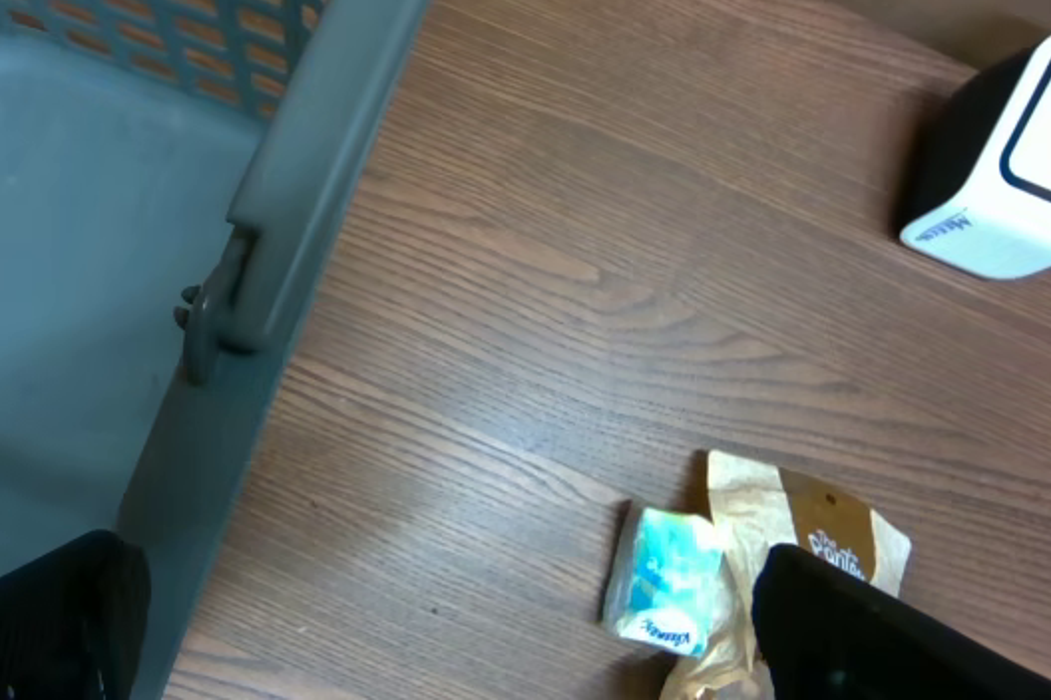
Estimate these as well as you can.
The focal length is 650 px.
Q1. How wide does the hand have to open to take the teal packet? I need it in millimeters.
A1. Close to 56 millimetres.

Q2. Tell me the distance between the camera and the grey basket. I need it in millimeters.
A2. Looks like 348 millimetres.

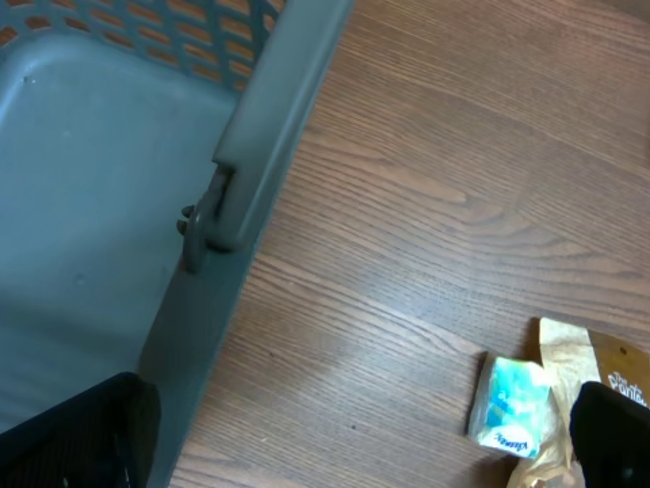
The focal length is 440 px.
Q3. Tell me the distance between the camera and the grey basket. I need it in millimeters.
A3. Looks like 348 millimetres.

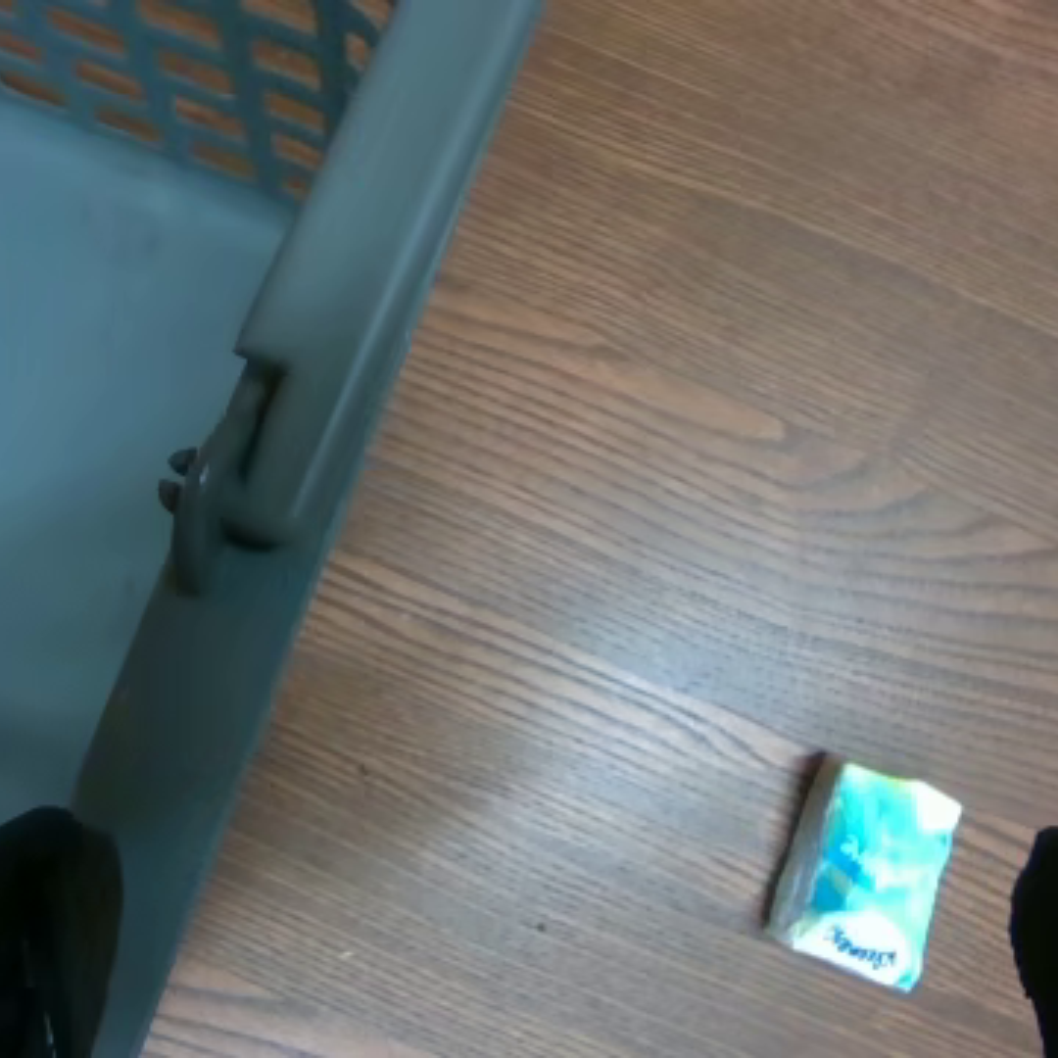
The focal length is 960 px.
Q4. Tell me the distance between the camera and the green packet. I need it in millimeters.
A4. Looks like 352 millimetres.

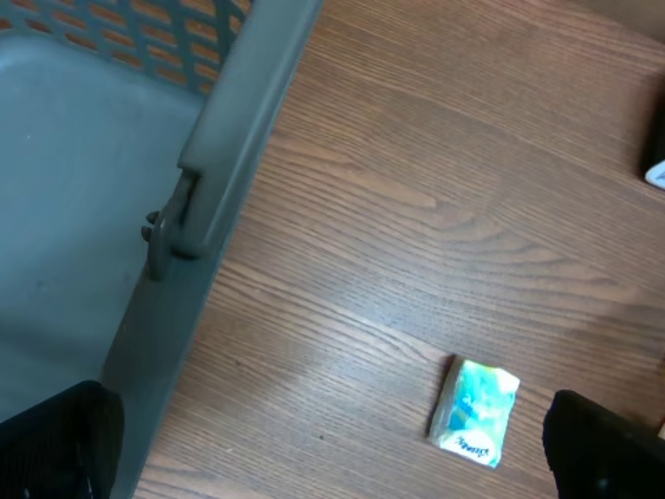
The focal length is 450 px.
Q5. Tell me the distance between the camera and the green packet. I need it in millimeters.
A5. Looks like 349 millimetres.

